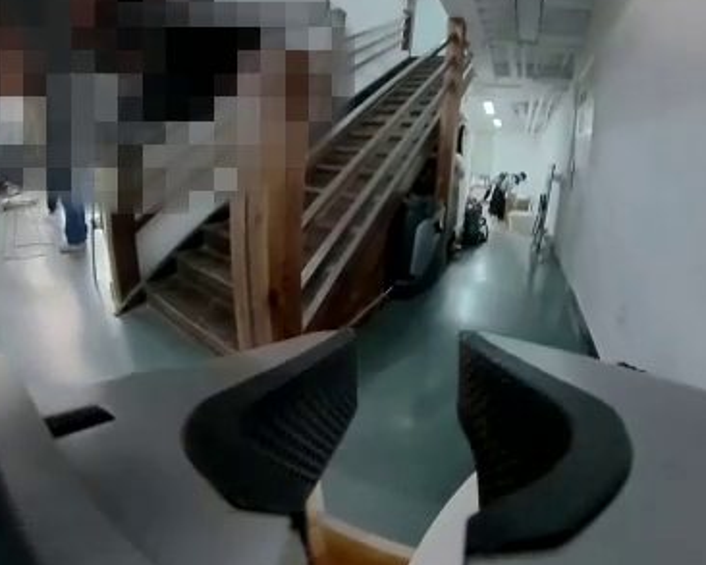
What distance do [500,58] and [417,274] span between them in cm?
339.1

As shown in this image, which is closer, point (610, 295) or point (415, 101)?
point (610, 295)

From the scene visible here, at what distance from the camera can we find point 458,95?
2123 millimetres

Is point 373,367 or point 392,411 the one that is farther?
point 373,367

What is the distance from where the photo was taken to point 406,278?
2.235m

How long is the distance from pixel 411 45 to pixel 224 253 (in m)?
4.515

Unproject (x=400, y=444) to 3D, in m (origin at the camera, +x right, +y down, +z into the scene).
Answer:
(0.182, 0.716, 1.264)

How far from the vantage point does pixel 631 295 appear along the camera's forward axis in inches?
39.22

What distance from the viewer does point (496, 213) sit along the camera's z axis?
13.945ft

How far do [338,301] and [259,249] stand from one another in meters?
0.844

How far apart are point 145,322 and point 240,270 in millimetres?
1391

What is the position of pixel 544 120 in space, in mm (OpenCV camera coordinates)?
(2933, -2363, 3363)

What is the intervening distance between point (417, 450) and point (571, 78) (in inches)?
178.85

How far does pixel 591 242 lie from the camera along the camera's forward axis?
1754 millimetres

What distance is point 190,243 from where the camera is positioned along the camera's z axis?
2197mm

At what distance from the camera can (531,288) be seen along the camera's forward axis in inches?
97.03

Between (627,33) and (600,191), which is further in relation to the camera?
(600,191)

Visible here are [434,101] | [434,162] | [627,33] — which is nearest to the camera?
[627,33]

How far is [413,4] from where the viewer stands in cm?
347.2

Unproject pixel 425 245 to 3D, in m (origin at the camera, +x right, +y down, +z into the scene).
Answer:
(0.559, -0.273, 2.223)

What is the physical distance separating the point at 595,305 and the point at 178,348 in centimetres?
251.8

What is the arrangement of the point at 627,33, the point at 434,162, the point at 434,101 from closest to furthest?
the point at 627,33
the point at 434,101
the point at 434,162

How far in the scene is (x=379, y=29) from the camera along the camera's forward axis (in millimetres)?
3230
